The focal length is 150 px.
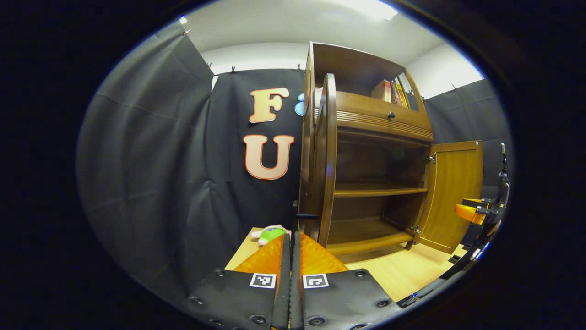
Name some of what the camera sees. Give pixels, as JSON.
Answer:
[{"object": "square black-and-white markers", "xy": [263, 280]}]

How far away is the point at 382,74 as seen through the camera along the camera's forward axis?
65.1cm

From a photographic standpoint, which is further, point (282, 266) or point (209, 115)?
point (209, 115)

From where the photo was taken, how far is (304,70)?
0.982 metres

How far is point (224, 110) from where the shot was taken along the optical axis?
89.2 cm

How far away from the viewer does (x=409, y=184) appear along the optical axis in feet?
1.903

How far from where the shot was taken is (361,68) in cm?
66.2

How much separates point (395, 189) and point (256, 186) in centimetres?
79.6

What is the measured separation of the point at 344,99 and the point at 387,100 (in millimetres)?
380

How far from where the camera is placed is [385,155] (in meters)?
0.764

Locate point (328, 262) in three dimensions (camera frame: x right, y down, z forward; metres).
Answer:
(0.025, 0.075, 0.079)

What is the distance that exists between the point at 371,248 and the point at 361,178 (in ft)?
1.480

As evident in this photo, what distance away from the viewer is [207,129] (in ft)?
2.688

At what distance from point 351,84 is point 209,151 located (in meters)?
1.095

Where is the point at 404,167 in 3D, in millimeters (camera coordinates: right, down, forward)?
(608, 0, 625)

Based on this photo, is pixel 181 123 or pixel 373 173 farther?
pixel 373 173

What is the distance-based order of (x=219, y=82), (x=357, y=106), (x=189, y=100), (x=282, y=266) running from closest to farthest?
(x=282, y=266) → (x=357, y=106) → (x=189, y=100) → (x=219, y=82)

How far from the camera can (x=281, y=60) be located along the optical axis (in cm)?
103.3
